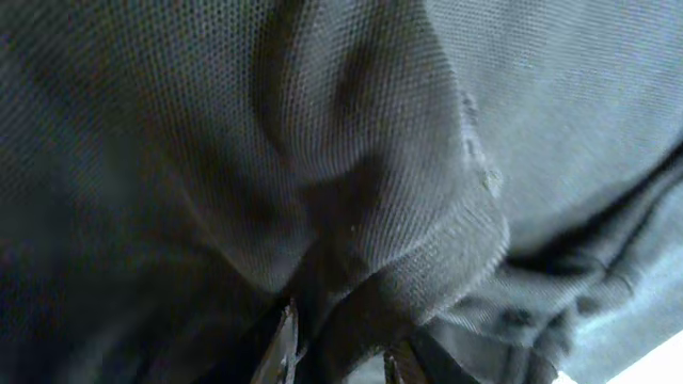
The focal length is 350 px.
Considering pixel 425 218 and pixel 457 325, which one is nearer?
pixel 425 218

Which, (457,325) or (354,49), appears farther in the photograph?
(457,325)

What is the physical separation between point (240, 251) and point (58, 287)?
4.3 cm

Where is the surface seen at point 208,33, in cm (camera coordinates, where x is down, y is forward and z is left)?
(-2.9, 6.2, 2.4)

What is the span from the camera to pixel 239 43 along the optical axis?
0.209 ft

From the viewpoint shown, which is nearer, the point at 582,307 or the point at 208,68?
the point at 208,68

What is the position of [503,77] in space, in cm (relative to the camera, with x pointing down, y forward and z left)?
(-2.9, 8.6, -4.0)

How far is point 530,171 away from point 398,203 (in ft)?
0.179

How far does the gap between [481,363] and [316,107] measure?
0.095 m

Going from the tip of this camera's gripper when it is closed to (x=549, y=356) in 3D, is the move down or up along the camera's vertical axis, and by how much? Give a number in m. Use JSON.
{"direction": "down", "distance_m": 0.018}

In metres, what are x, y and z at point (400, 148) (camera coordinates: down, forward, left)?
(-0.009, 0.071, -0.012)

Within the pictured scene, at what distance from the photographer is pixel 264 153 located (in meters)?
0.075

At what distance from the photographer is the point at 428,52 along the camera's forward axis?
0.220 ft

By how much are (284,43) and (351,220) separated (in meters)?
0.039

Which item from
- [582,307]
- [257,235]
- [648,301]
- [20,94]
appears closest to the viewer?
[20,94]

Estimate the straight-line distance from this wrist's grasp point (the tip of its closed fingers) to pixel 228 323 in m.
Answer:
0.030

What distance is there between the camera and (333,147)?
0.239 feet

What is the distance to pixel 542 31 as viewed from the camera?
83mm

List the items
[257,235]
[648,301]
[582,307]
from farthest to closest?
[648,301] > [582,307] > [257,235]

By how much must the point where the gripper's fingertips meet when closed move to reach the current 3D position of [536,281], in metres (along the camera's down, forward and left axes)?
(-0.006, 0.013, -0.062)

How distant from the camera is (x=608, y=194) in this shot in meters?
0.113

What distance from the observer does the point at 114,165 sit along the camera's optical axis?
0.237 ft

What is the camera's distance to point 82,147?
0.069m

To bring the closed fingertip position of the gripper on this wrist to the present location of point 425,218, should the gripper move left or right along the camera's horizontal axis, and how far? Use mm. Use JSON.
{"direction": "right", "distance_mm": 19}

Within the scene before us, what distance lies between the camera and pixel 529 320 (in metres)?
0.113

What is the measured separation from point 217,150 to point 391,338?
0.191 ft
